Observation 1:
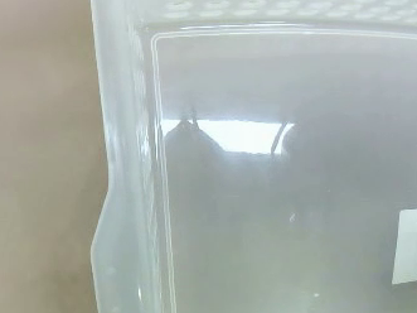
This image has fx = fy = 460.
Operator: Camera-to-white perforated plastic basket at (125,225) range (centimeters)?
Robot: 10.6
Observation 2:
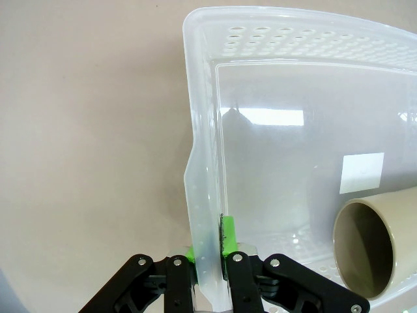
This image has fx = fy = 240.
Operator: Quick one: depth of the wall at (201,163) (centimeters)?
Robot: 10.9
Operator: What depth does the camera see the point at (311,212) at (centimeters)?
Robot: 19.9
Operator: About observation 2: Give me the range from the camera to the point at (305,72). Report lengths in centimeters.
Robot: 16.6
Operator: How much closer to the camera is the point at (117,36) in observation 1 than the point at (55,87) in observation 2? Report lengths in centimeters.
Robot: 7.0
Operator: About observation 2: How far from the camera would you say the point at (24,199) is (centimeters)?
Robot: 21.1
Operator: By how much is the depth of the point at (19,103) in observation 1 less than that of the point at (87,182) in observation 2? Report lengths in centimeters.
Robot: 2.7
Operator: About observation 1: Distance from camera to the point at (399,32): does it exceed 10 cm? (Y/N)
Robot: Y.
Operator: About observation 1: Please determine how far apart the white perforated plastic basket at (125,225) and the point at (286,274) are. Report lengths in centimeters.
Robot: 11.2
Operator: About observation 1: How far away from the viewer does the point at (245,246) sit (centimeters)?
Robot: 19.2
